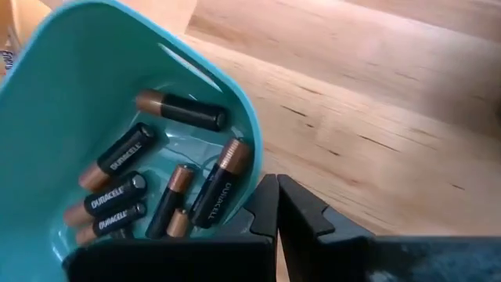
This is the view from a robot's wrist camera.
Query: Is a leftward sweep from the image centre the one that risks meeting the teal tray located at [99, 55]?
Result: yes
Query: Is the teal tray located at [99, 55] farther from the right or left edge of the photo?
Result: right
